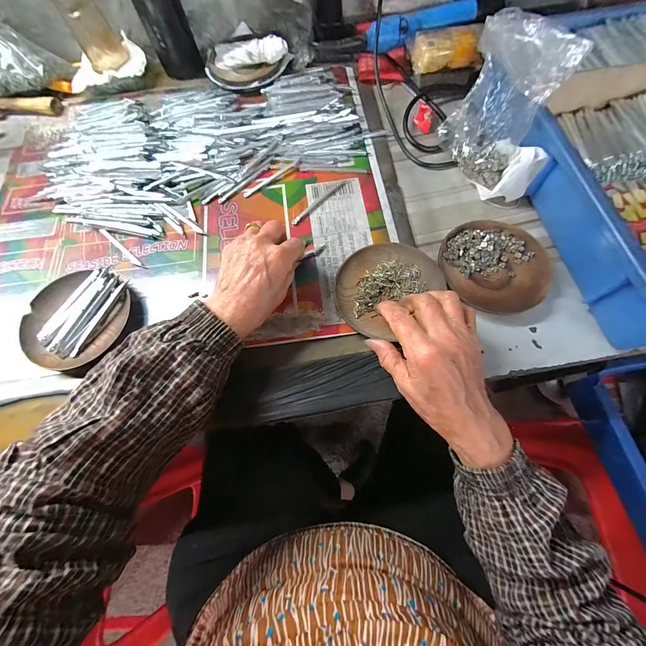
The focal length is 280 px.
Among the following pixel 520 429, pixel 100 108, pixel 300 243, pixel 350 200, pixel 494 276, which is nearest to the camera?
pixel 300 243

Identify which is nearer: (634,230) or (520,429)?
(634,230)

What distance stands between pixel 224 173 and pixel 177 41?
0.855 feet

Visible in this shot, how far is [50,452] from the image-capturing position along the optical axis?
18.6cm

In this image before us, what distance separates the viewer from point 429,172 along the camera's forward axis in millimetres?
385

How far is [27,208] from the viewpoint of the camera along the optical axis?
0.389m

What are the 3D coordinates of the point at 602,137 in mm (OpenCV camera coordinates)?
(338, -225, 344)

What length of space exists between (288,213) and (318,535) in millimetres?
392

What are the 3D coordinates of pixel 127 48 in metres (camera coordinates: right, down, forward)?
(-0.315, -0.442, 0.457)

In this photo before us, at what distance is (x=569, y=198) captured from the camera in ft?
0.970

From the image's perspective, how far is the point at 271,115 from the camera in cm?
39.6

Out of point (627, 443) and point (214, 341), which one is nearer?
point (214, 341)

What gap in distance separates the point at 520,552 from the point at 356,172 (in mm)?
427

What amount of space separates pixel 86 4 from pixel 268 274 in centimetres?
51.5

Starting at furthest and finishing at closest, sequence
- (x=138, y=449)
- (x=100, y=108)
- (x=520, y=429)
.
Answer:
(x=520, y=429) → (x=100, y=108) → (x=138, y=449)

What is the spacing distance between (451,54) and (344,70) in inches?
6.33

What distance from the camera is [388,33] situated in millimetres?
407

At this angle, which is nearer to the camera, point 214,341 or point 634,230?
point 214,341

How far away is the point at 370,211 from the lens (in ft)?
1.183

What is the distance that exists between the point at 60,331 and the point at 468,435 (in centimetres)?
40.9

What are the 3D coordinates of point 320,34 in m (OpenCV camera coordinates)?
(-0.004, -0.452, 0.445)

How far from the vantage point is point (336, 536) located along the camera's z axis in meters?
0.325

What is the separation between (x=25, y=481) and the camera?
18.1 centimetres
